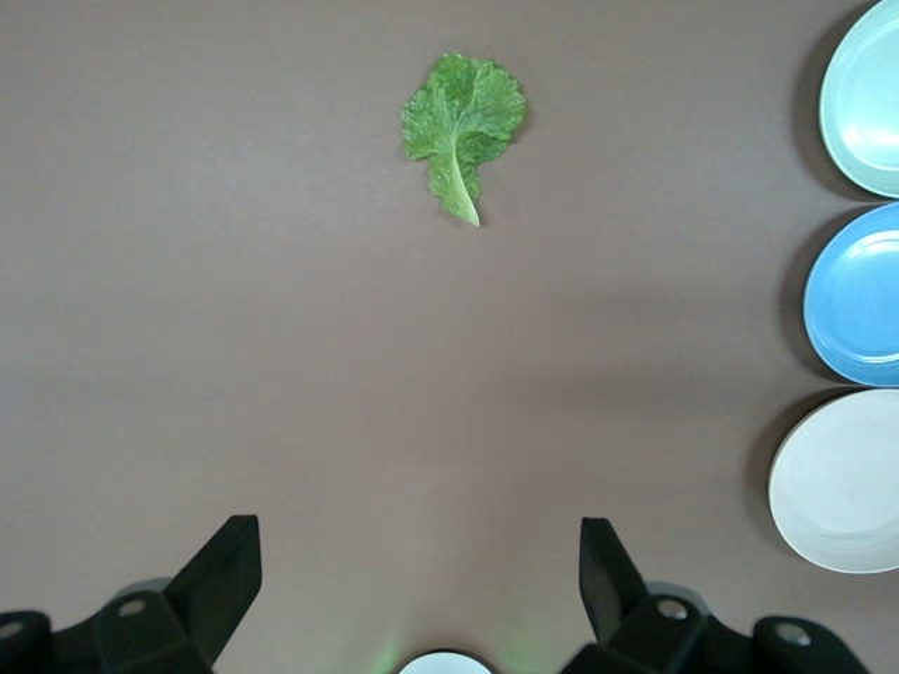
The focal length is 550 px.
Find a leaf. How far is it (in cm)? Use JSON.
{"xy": [464, 118], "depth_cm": 55.4}
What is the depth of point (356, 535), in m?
0.675
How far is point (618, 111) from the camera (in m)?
0.565
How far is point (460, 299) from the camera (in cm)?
61.0
